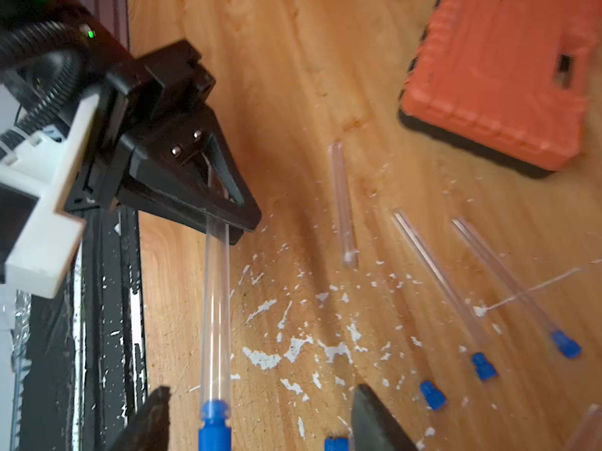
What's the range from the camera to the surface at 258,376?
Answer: 33.7 centimeters
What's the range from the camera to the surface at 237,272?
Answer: 37.1 centimeters
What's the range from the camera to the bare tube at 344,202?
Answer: 40.8 centimeters
